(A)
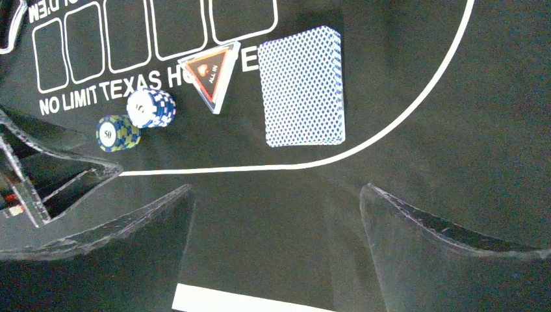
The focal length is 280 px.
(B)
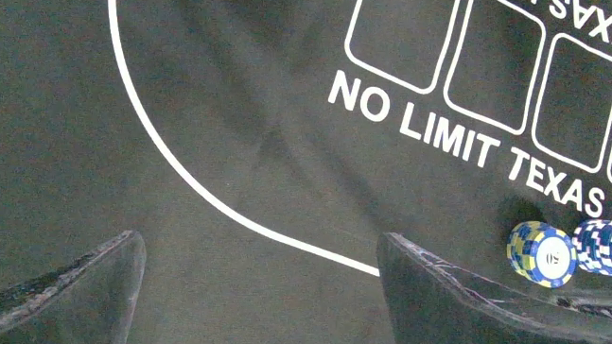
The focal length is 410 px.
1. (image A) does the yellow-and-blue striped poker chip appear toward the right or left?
Left
